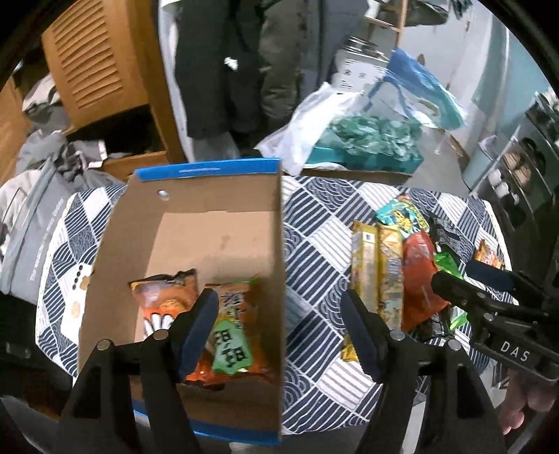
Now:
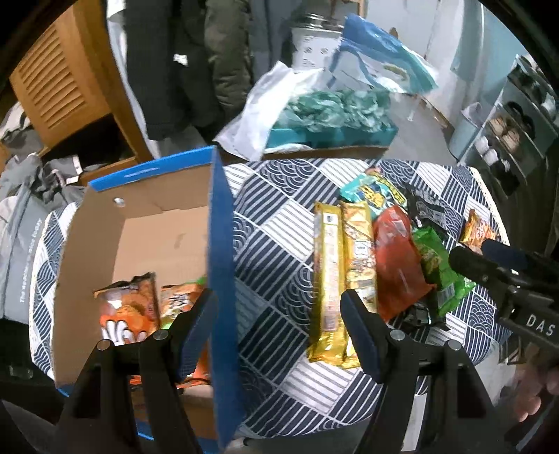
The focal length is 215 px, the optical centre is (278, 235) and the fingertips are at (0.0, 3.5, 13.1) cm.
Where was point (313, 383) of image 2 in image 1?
[343, 382]
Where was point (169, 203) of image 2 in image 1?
[219, 204]
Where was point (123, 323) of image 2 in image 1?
[169, 317]
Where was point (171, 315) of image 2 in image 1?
[224, 312]
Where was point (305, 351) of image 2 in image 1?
[339, 352]
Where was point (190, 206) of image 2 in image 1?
[240, 210]
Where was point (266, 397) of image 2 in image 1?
[303, 393]
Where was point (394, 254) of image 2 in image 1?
[419, 273]
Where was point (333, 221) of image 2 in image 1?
[371, 240]
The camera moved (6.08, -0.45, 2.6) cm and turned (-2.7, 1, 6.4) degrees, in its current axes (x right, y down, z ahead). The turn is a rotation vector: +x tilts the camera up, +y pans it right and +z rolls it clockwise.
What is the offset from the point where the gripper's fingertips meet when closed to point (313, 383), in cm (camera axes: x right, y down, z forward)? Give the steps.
Same point in image 1: (343, 382)
Lens distortion: too large to triangulate
Depth by eye ≈ 20.7 cm
Right of the camera ≈ 4.1 cm
Down from the camera ≈ 17.6 cm
From the fingertips = (right, down, depth) - fingertips = (4.1, 17.6, 20.7) - (0.0, 3.5, 13.1) = (4.1, 14.1, 7.6) cm
Would closing now pinch that exact spot? no
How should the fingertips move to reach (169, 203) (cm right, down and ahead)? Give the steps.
Same point in image 1: (219, 204)
Lens distortion: too large to triangulate
Depth by eye ≈ 30.2 cm
Right of the camera ≈ -16.9 cm
Down from the camera ≈ -5.0 cm
From the fingertips = (right, down, depth) - fingertips = (-16.9, -5.0, 30.2) - (0.0, 3.5, 13.1) = (-16.9, -8.5, 17.1) cm
Would closing now pinch that exact spot? no
